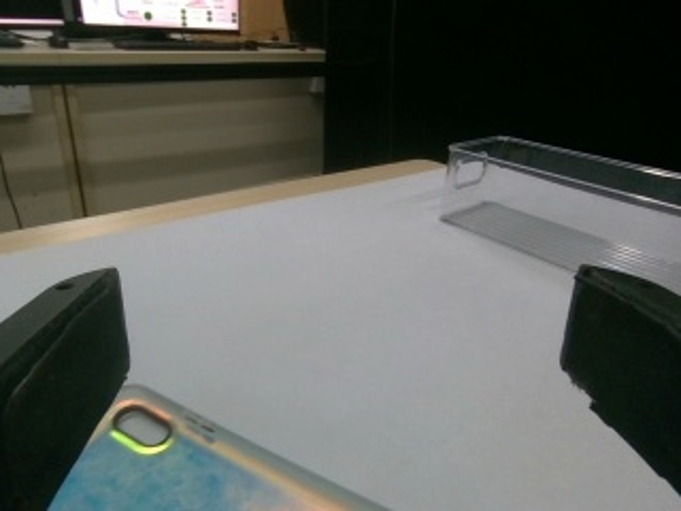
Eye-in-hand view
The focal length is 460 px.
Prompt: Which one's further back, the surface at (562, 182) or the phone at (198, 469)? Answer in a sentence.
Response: Ranking the surface at (562, 182) and the phone at (198, 469) by depth, the farther comes out as the surface at (562, 182).

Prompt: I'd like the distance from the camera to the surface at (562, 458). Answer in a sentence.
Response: Seen from the camera, the surface at (562, 458) lies at a depth of 22 centimetres.

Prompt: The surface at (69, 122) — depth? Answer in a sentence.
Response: The depth of the surface at (69, 122) is 126 centimetres.

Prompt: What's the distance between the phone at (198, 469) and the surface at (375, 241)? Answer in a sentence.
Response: A string stretched from the phone at (198, 469) to the surface at (375, 241) would measure 26 centimetres.

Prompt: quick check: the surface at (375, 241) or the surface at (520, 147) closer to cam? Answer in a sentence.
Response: The surface at (375, 241) and the surface at (520, 147) differ in depth, and the closer of them is the surface at (375, 241).

